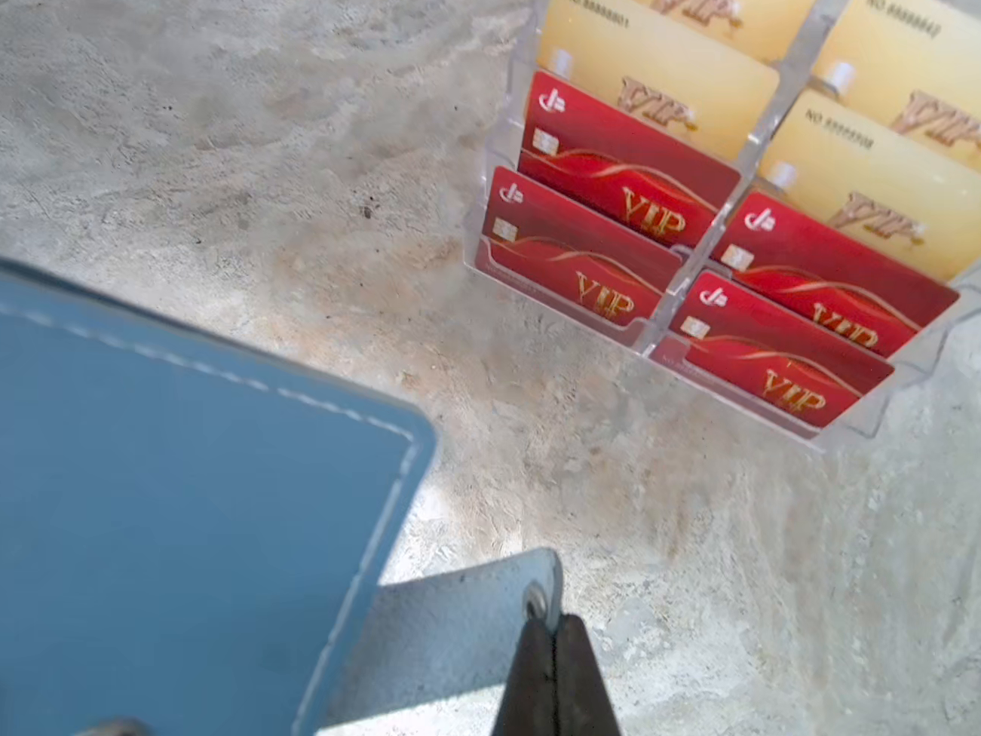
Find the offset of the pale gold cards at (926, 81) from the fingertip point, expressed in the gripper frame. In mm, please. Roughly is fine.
Right 135 millimetres / up 88 millimetres / forward 134 millimetres
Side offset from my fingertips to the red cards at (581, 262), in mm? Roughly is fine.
Right 20 millimetres
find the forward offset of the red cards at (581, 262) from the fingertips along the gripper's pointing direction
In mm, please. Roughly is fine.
Approx. 159 millimetres
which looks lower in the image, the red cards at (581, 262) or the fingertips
The fingertips
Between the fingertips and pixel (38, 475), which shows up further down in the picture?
The fingertips
